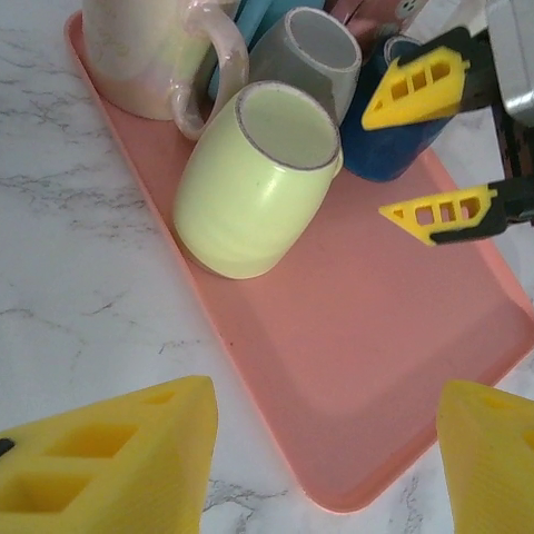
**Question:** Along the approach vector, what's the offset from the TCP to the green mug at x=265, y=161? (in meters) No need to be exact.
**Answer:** 0.13 m

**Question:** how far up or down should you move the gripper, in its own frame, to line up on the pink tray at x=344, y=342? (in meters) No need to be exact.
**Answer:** down by 0.12 m

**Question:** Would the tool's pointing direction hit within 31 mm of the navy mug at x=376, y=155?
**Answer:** no

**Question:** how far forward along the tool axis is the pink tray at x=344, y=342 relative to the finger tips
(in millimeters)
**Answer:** 169 mm

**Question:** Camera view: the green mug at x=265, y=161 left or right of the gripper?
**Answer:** left

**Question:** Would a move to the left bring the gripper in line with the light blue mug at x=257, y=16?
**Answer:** yes

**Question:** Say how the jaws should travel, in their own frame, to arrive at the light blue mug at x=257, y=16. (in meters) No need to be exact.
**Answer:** left by 0.05 m; up by 0.08 m; forward by 0.26 m

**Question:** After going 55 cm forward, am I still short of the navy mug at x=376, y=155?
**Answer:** no

